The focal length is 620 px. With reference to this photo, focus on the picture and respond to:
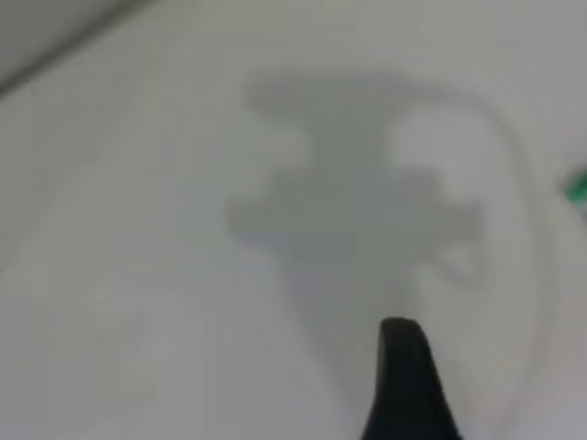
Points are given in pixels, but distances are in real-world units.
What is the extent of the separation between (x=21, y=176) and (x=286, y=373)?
235 millimetres

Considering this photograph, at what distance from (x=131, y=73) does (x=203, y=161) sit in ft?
0.255

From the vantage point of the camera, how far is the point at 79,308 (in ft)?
1.491

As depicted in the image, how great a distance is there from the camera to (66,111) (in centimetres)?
44.2

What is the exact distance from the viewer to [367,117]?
40.9cm

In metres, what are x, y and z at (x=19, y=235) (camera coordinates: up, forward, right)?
(-0.011, 0.456, -0.198)

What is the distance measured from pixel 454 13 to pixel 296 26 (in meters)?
0.101

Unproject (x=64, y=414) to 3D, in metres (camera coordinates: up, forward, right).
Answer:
(-0.144, 0.466, -0.169)

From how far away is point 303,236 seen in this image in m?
0.424

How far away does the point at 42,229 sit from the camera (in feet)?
1.486

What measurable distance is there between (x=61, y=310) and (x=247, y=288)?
13.9cm

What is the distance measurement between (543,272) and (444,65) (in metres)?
0.148

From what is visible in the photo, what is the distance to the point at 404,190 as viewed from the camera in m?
0.410

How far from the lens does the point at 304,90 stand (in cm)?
41.5

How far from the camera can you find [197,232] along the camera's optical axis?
17.14 inches

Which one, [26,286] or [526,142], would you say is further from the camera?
[26,286]

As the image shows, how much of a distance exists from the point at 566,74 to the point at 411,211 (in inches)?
4.96

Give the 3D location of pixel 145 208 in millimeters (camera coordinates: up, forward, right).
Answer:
(8, 440, -104)

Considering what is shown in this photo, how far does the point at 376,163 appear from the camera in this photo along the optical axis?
1.349 feet
